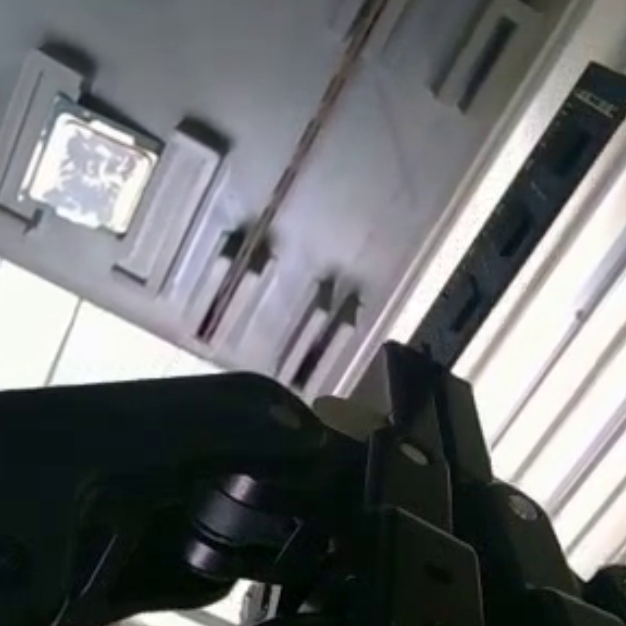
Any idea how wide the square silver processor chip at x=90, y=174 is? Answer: 3.5 cm
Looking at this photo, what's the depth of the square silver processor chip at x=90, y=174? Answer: 27.6 cm
